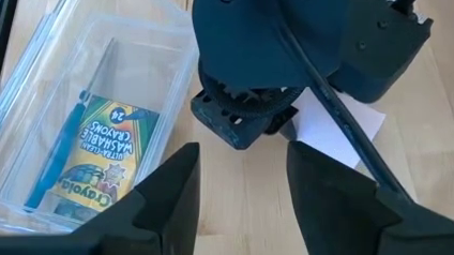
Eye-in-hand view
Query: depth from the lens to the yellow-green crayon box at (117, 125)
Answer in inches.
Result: About 12.8 inches.
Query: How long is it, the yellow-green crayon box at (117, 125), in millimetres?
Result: It comes to about 108 millimetres.
